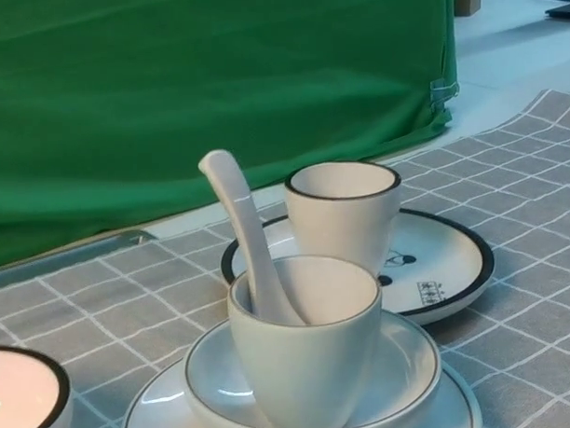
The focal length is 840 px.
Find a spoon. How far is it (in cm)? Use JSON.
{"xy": [221, 168], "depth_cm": 35.5}
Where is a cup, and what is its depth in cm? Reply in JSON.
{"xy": [307, 361], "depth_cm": 38.0}
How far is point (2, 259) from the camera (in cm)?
63.8
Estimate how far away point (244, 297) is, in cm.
40.5
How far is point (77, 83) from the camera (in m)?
0.64
